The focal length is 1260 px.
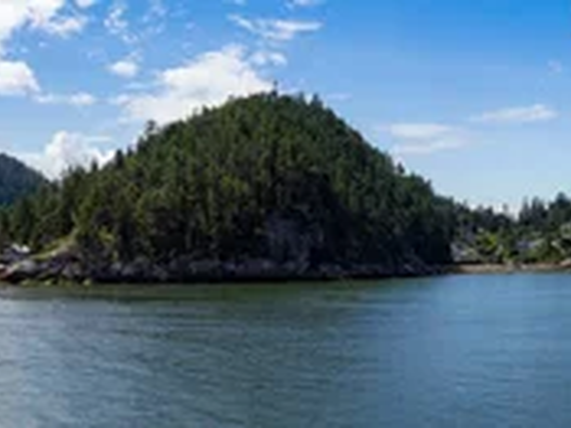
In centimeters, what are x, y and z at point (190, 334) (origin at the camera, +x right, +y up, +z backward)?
(-513, -657, -6884)

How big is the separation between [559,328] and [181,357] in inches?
1112

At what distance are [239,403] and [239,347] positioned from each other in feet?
64.7

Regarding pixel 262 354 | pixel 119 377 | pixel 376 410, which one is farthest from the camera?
pixel 262 354

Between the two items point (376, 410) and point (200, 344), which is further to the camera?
point (200, 344)

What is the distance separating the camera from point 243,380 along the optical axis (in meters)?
47.4

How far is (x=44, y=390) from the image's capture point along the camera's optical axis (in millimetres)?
44810

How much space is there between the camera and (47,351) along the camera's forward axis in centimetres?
5962

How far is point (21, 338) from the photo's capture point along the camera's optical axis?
221 ft

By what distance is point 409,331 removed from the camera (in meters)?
72.3

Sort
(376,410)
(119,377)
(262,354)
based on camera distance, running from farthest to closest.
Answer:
(262,354), (119,377), (376,410)

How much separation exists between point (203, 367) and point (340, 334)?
1886cm

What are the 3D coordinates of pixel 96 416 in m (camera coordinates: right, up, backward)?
(-5.69, -6.10, -38.28)

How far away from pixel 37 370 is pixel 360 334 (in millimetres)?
23362

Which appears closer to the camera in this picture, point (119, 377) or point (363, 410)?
point (363, 410)

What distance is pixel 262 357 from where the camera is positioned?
55968 millimetres

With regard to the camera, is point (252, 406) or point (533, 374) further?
point (533, 374)

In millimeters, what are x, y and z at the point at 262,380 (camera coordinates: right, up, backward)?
(-850, -6257, -47454)

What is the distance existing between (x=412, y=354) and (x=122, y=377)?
15.1 metres

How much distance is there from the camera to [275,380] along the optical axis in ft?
156

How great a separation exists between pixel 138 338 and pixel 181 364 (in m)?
14.1

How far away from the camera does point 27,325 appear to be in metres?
77.8

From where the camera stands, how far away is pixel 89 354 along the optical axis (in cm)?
5800
